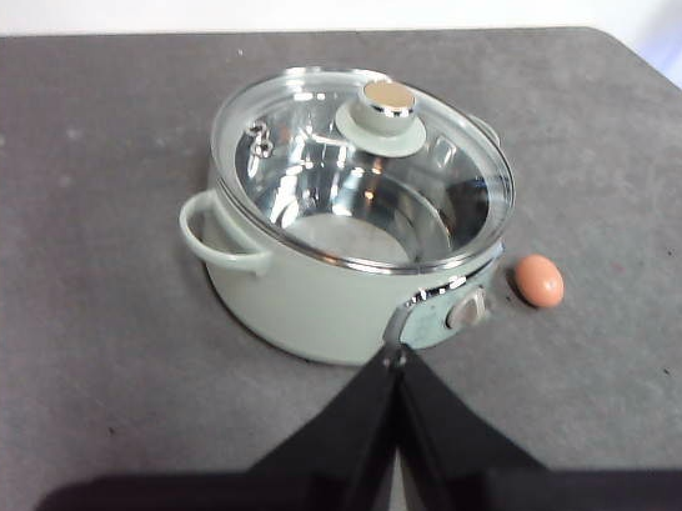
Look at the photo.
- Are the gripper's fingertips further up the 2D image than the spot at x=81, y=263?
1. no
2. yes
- 1.
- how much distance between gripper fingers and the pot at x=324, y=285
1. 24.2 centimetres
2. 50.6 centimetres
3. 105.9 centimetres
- 1.
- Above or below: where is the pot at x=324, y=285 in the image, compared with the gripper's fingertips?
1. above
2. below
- 1.
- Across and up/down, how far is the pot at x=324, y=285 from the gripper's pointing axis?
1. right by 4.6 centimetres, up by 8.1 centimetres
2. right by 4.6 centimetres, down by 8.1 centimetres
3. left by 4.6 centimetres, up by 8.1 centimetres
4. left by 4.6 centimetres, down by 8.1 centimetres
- 4.
